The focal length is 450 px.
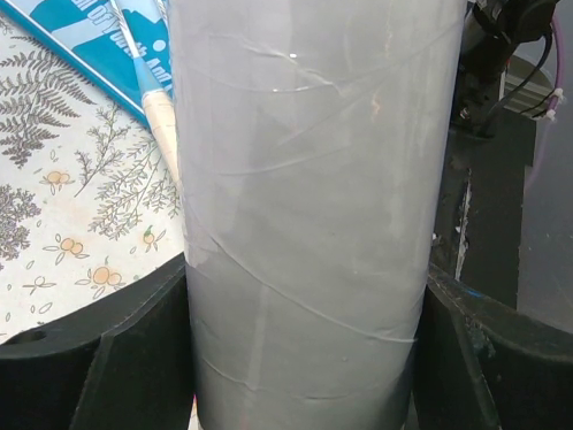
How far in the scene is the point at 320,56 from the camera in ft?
0.239

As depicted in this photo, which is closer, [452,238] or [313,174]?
[313,174]

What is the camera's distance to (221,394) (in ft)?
0.352

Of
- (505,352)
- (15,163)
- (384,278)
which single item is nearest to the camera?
(505,352)

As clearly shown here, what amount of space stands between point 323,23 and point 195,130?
0.032 meters

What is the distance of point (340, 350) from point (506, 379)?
34 millimetres

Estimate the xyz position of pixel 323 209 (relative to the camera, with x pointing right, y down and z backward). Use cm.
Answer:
(0.7, -0.1, -8.3)

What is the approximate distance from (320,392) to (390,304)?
0.024 m

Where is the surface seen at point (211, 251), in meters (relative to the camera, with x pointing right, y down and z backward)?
(-0.015, 0.007, -0.095)

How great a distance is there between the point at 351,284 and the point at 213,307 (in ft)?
0.103

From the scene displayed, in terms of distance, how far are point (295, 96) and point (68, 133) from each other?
14.37 inches

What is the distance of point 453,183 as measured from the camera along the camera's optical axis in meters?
0.419

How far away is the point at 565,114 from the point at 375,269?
1.659ft

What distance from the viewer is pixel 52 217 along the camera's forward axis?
0.353 meters

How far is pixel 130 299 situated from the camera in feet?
0.322

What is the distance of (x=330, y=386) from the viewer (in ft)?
0.317

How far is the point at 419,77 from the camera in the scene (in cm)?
7.8

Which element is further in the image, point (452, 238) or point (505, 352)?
point (452, 238)

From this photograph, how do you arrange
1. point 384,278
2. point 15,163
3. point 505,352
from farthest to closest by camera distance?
point 15,163 > point 384,278 > point 505,352

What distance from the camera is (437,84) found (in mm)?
82

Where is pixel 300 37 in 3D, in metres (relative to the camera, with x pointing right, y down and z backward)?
(0.002, -0.029, -0.072)

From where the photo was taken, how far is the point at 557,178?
44.0cm

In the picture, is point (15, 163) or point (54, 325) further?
point (15, 163)
